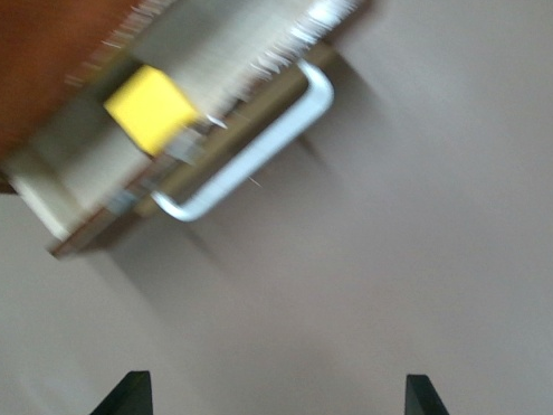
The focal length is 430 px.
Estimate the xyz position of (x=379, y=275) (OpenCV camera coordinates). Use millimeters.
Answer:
(118, 78, 483)

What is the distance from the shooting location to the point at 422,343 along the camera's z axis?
473 millimetres

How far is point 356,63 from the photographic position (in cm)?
49.5

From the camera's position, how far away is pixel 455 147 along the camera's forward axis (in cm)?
47.4

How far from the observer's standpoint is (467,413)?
0.462 metres

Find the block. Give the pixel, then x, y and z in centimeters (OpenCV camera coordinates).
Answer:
[150,106], at (-9.7, -7.8, 34.7)

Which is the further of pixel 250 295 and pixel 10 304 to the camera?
pixel 10 304

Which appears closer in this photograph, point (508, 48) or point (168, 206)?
point (168, 206)

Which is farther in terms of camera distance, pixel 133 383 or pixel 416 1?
pixel 416 1

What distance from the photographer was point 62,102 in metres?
0.323

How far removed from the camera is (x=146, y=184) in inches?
14.03

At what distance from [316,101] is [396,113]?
0.174 m

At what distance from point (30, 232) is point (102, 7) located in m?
0.348

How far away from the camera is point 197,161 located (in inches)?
14.31

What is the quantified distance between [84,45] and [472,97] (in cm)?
38.6

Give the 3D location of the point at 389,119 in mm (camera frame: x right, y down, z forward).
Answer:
(129, -100, 487)

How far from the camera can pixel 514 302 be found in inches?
18.01

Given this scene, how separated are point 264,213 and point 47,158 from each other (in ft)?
0.729
